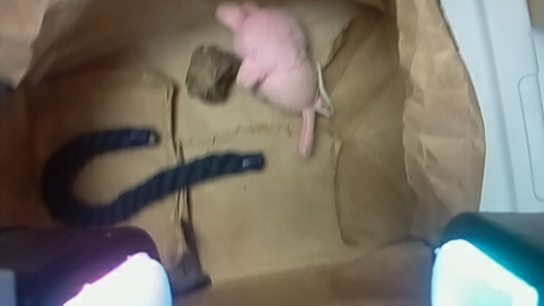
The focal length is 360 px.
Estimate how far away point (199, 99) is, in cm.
25.0
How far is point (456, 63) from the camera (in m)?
0.13
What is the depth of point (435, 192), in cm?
13.8
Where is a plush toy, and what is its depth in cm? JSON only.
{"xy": [270, 42], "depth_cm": 20.5}
